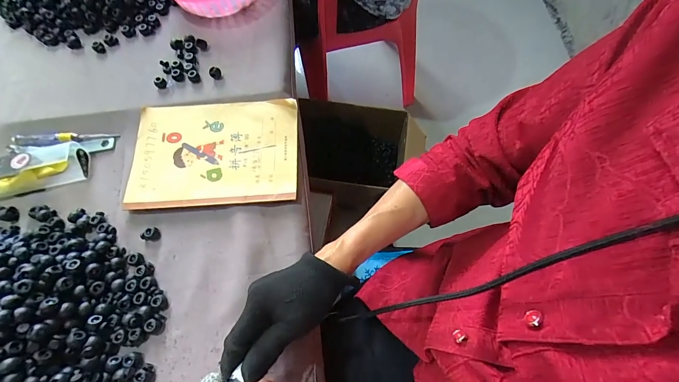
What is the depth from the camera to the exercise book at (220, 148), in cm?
40.1
